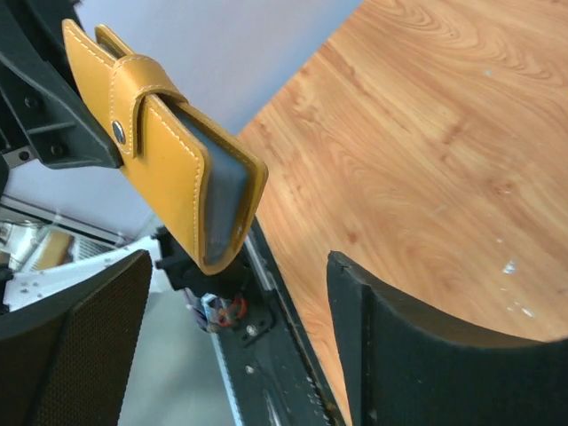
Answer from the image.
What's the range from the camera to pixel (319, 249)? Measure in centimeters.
51.4 centimeters

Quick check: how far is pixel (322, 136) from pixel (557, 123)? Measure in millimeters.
287 millimeters

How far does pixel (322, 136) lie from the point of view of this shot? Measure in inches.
23.1 inches

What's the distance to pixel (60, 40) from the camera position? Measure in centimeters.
19.6 centimeters

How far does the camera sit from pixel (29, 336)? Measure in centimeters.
6.7 centimeters

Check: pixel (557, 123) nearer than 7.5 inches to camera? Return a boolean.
false

